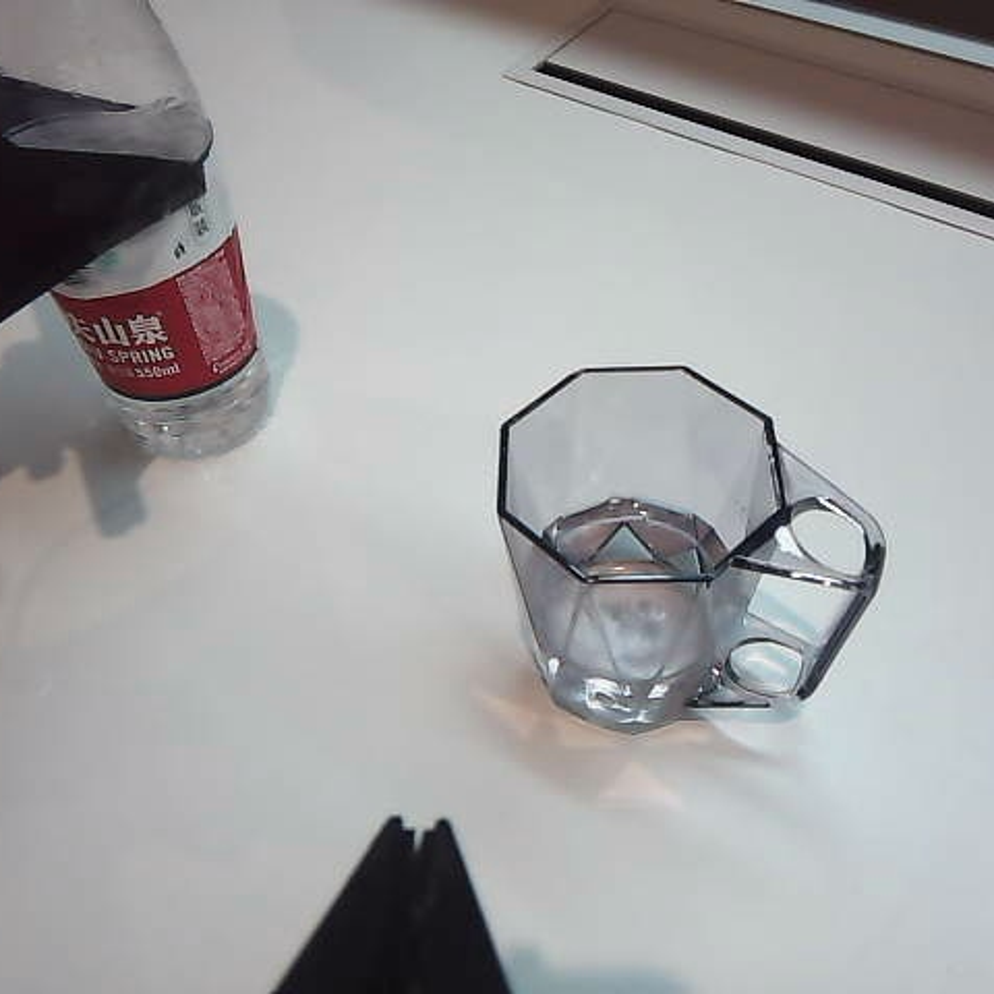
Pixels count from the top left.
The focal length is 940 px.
**Is the mug's width under 0.2 m? Answer yes or no.**
yes

**the bottle @ [160, 315] or the mug nearer to camera**
the mug

